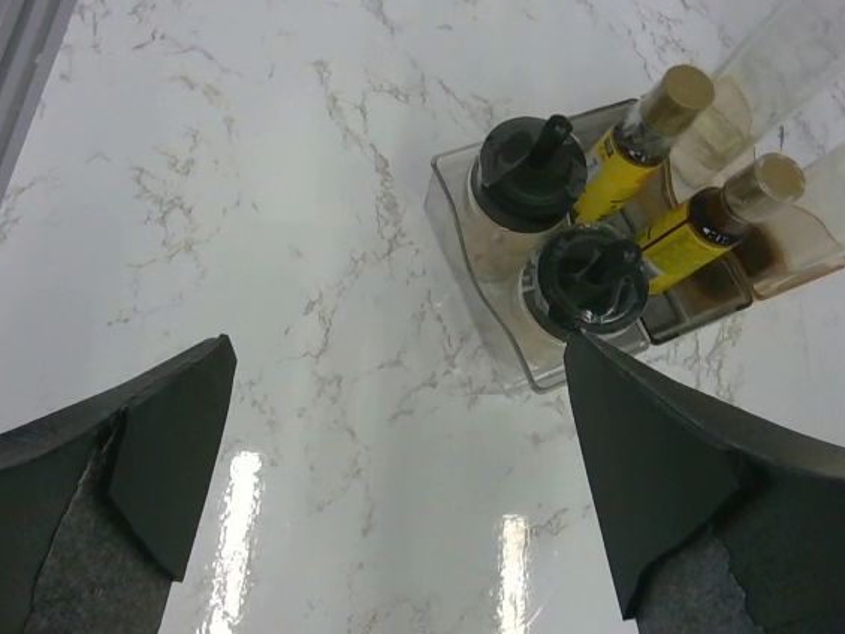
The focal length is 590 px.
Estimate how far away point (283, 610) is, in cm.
33.7
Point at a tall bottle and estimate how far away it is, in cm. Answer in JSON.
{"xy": [815, 32], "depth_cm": 30.0}
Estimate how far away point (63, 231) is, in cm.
39.1
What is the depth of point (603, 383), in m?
0.121
